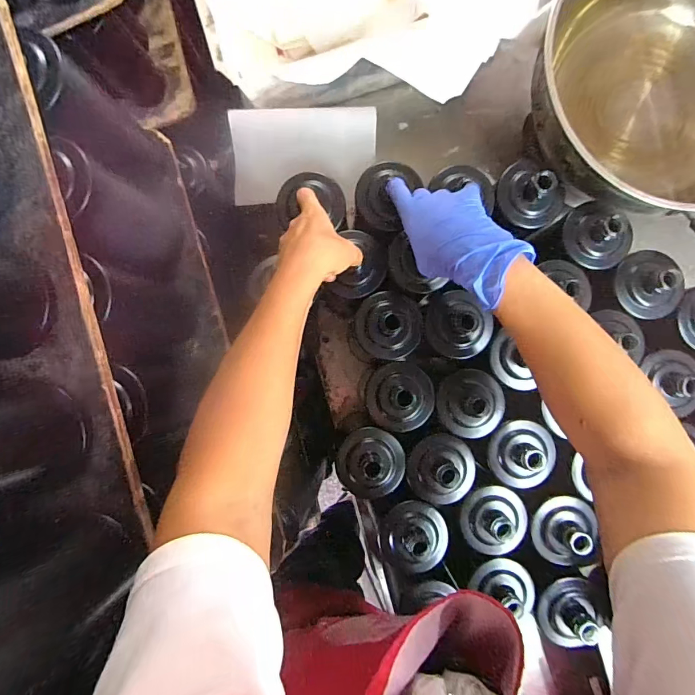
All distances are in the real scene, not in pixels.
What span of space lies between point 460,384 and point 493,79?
493mm

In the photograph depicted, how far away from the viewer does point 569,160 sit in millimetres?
458

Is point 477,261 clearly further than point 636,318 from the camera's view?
No

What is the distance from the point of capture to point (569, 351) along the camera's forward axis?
28.3cm

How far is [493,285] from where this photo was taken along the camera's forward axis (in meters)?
0.308

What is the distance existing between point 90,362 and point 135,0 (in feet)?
2.562

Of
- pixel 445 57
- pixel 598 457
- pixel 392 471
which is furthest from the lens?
pixel 445 57

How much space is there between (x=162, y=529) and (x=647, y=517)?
0.311 meters

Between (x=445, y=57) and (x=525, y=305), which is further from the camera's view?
(x=445, y=57)

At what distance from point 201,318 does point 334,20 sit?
0.446 meters

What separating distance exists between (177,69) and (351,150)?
38.6 centimetres

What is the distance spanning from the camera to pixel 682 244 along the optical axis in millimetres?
626

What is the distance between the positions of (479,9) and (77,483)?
25.92 inches

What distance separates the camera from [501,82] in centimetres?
61.1

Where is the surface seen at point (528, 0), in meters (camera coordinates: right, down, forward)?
(0.213, -0.408, 0.463)

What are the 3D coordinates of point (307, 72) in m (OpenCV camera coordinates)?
(-0.050, -0.345, 0.494)

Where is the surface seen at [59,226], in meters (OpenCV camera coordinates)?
(-0.212, -0.089, 0.289)

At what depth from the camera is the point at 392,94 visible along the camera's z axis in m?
0.619

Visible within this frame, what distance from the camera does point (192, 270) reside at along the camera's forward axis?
1.595ft

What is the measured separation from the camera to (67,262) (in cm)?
28.7

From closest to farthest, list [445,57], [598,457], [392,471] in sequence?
1. [598,457]
2. [392,471]
3. [445,57]

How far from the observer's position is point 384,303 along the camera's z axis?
45.9 cm

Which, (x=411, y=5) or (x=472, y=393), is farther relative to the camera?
(x=411, y=5)
